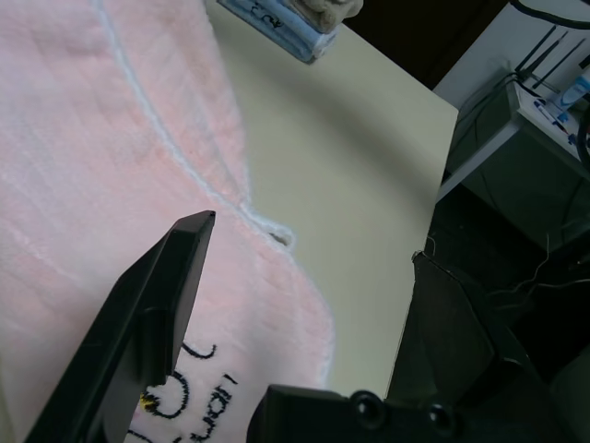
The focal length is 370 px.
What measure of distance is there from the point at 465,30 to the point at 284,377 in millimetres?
1583

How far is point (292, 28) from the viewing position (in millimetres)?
397

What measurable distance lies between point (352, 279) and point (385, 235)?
0.060 metres

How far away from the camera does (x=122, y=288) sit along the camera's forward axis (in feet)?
0.262

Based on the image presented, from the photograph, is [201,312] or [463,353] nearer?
[463,353]

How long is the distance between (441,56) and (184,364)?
5.290 ft

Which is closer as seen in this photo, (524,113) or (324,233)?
(324,233)

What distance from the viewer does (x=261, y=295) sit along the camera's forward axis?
199mm

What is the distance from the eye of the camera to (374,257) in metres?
0.265

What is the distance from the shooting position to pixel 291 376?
181 millimetres

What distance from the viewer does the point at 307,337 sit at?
0.198m

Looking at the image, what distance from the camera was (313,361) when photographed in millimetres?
192

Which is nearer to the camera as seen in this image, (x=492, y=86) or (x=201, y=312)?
(x=201, y=312)

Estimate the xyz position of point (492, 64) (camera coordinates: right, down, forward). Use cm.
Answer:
(81.2, -65.5, 148.4)

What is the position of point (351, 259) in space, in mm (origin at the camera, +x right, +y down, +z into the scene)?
(40, 25, 255)

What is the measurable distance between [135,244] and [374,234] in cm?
17.1

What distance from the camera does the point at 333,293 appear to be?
9.03 inches
